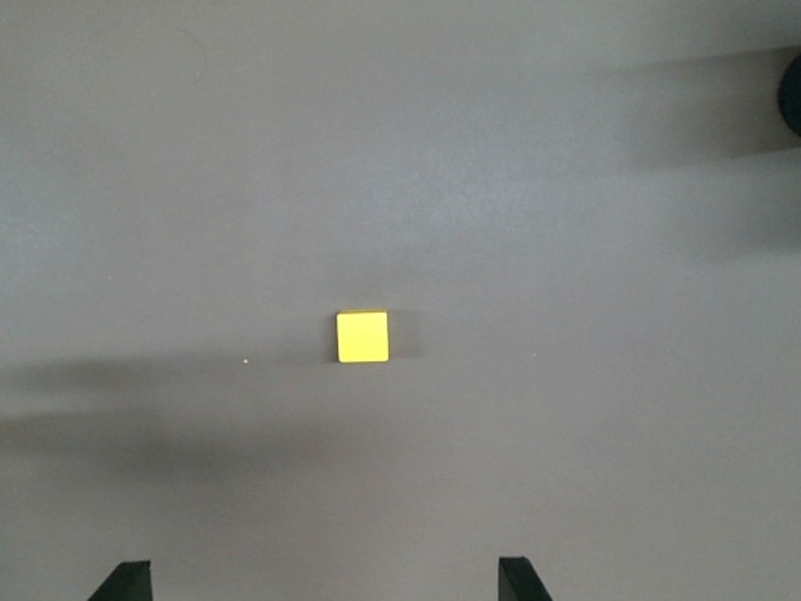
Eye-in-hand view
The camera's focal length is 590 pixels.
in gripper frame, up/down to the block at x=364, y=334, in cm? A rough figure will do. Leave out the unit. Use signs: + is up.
3
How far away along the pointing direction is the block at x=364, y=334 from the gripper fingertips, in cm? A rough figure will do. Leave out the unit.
42
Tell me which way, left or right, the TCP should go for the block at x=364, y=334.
right
